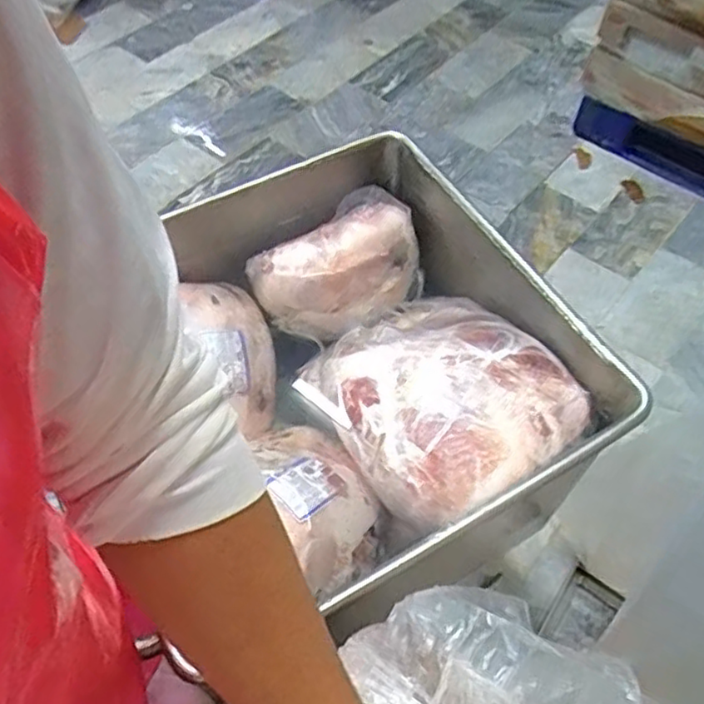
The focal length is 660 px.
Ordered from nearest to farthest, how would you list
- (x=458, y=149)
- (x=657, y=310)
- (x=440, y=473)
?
(x=440, y=473)
(x=657, y=310)
(x=458, y=149)

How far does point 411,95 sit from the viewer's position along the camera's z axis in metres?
2.333

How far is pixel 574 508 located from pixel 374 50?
5.949ft

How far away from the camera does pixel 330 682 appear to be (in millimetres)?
346

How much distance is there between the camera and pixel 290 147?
83.07 inches

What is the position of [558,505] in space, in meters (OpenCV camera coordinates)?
(0.412, 0.306, 1.320)

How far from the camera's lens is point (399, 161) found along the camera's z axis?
1.136 m

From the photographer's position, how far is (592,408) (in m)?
0.950

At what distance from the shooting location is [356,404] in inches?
37.38

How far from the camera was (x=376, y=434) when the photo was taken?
3.024ft

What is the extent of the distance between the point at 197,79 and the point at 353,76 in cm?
52.9

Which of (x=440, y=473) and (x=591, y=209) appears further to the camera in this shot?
(x=591, y=209)

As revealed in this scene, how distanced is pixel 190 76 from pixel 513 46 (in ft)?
3.662

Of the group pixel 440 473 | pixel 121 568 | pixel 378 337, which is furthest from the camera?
pixel 378 337

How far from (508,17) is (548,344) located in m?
2.095

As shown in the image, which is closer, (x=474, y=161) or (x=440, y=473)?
(x=440, y=473)

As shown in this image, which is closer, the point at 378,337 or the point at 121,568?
the point at 121,568

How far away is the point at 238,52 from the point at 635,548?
6.856 feet

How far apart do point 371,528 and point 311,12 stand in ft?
7.219

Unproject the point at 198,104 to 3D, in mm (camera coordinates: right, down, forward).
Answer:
(-518, -836, 2235)

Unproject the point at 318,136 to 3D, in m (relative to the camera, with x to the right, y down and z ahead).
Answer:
(-0.110, -0.703, 2.164)

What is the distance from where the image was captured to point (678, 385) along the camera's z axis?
1.554 meters

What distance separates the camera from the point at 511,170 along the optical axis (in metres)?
2.172
